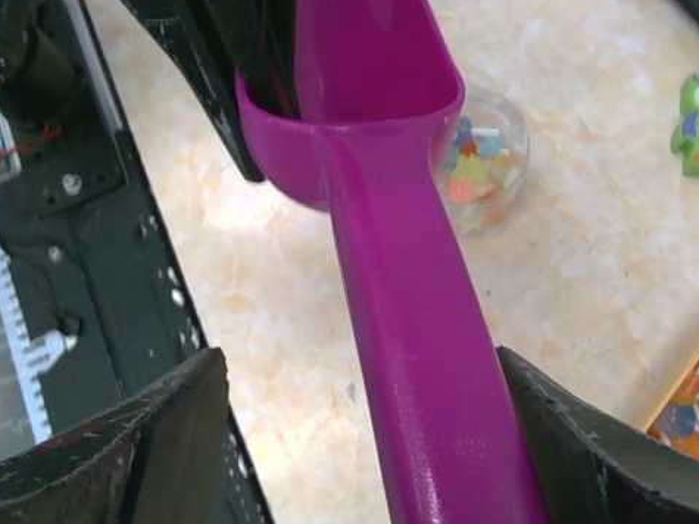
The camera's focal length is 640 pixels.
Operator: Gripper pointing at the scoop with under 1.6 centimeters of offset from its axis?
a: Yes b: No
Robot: b
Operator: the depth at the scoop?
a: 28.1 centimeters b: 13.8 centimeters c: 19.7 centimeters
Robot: b
